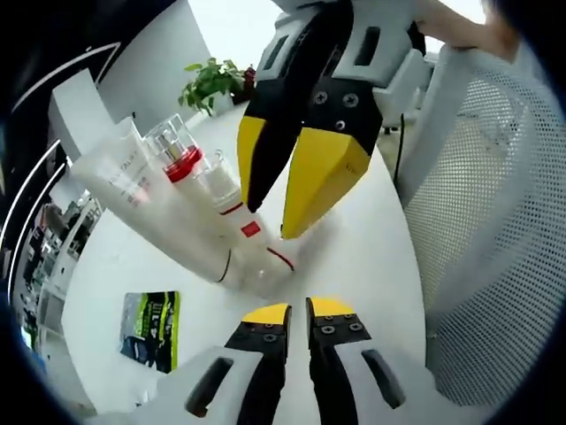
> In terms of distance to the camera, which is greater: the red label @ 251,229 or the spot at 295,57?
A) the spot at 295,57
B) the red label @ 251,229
B
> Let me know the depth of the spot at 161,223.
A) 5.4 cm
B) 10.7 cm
B
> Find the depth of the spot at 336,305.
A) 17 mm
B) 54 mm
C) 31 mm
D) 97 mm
D
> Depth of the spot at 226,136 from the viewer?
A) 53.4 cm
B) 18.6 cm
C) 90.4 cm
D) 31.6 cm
A
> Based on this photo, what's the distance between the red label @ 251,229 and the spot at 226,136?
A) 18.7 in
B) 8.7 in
A
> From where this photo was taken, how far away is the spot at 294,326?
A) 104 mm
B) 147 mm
B
